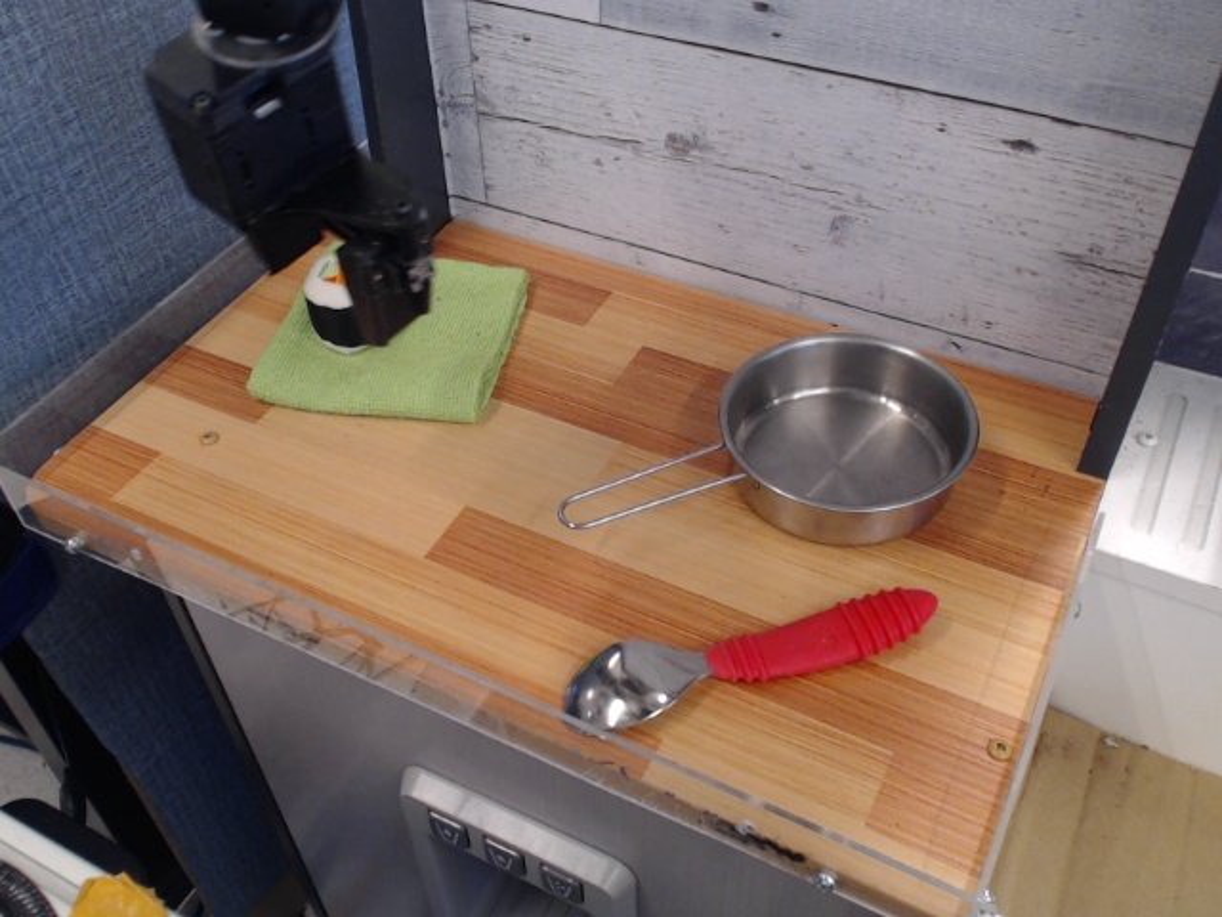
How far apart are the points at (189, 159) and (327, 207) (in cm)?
4.0
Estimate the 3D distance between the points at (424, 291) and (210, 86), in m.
0.102
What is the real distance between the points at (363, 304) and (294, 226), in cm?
6.5
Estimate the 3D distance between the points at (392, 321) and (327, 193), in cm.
5.8
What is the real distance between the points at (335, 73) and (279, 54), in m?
0.023
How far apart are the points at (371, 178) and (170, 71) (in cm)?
6.3
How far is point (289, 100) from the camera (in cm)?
33.0
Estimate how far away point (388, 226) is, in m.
0.343
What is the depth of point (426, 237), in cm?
37.1
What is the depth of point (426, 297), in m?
0.396
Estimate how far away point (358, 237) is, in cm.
36.0
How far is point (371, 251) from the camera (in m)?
0.357
